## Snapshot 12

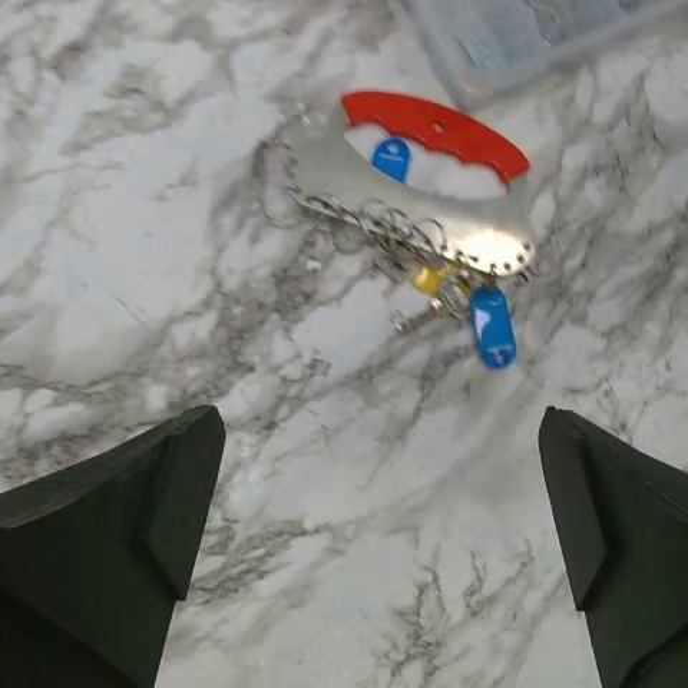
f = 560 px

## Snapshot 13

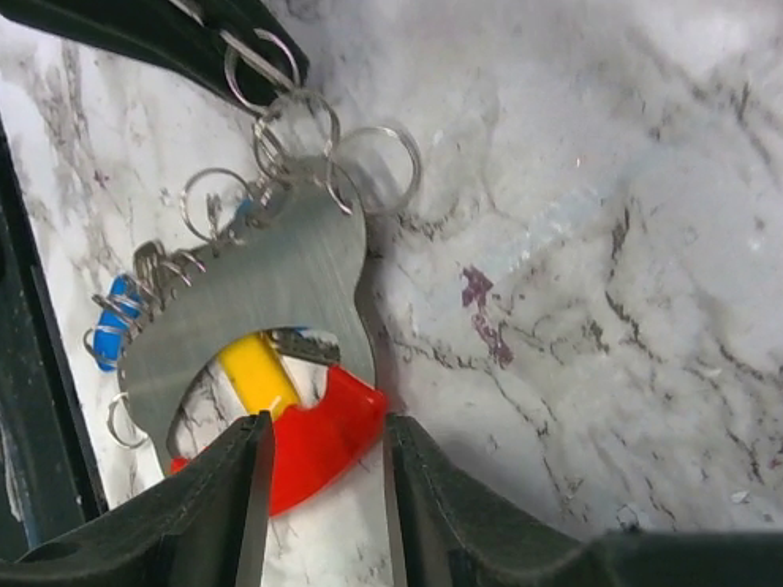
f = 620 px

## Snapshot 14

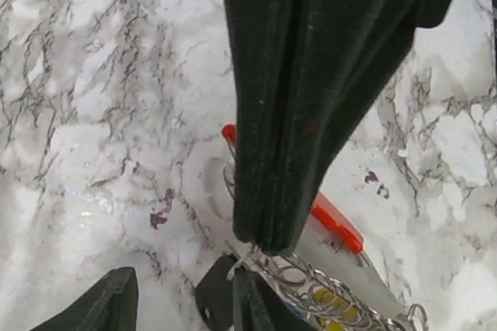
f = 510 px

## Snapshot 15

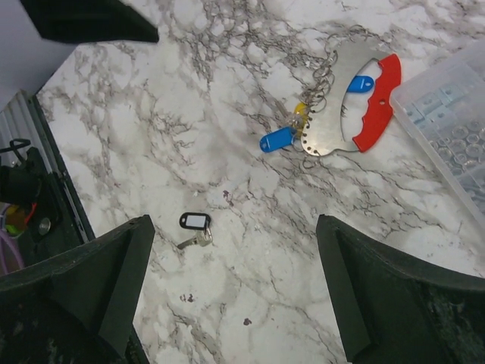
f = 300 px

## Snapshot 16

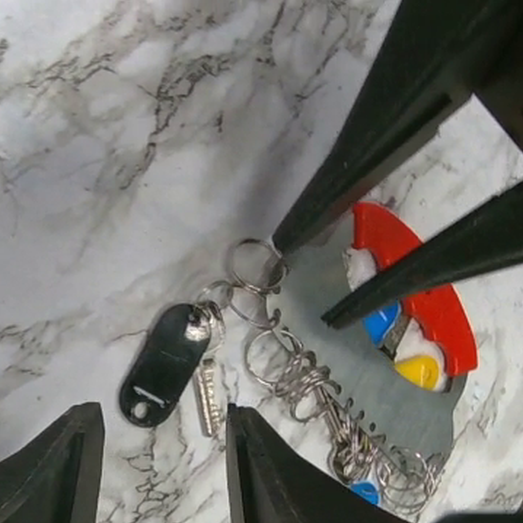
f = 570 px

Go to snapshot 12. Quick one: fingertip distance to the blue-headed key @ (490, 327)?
18.5 centimetres
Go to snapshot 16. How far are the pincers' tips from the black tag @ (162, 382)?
6.4 centimetres
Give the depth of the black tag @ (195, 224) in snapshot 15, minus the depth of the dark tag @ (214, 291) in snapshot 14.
14.0 centimetres
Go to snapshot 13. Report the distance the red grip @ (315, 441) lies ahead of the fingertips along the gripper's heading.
1.2 centimetres
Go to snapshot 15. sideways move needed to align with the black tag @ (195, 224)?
5.8 centimetres left
